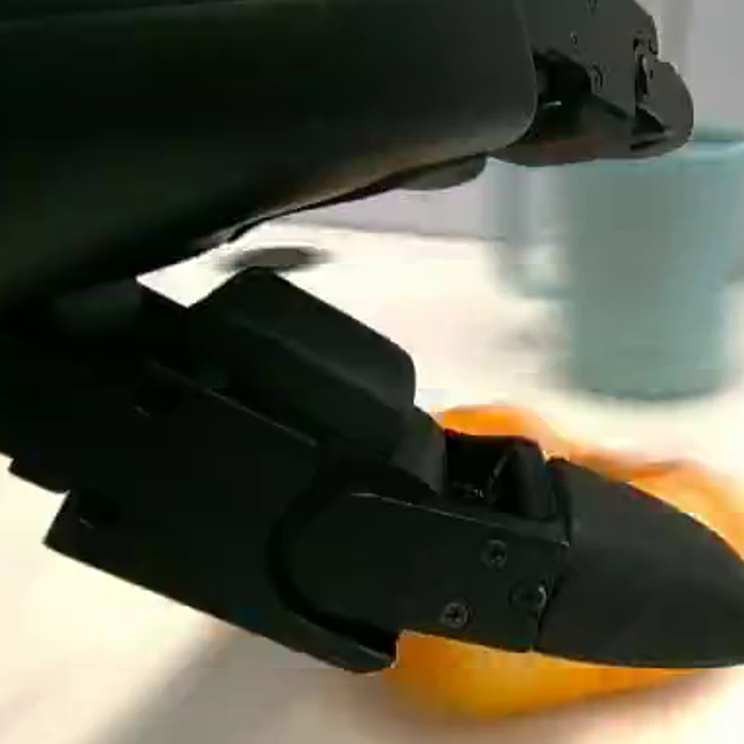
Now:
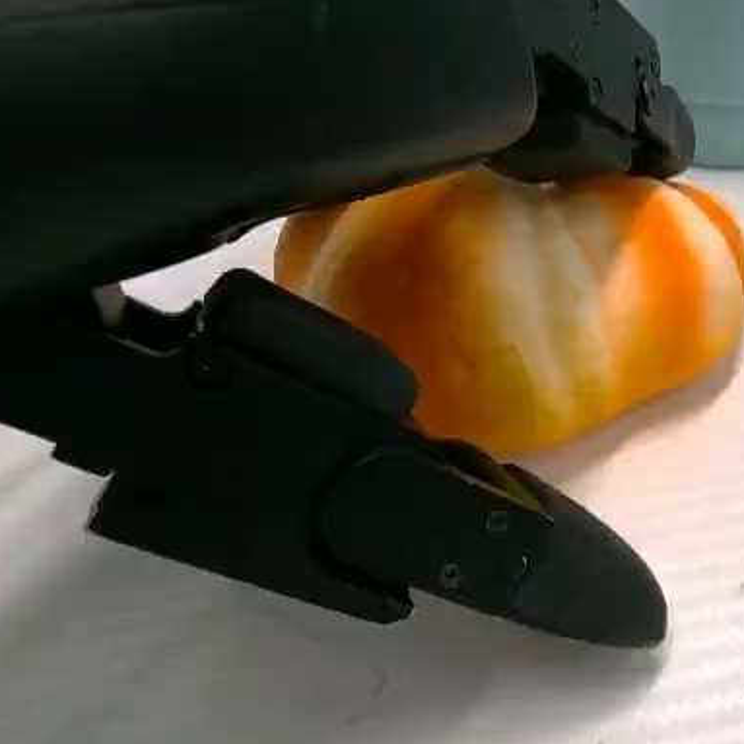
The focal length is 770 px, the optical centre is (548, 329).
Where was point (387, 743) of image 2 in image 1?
out of view
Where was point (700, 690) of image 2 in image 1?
out of view
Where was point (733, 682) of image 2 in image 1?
out of view
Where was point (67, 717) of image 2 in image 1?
out of view
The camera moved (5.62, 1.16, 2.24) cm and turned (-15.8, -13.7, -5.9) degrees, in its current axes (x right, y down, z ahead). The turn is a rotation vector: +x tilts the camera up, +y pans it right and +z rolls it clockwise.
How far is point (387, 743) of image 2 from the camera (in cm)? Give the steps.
Match in image 1: out of view, so can't triangulate
Depth by eye ≈ 11.3 cm
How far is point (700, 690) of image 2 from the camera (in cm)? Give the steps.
Match in image 1: out of view, so can't triangulate
Depth by eye ≈ 11.9 cm
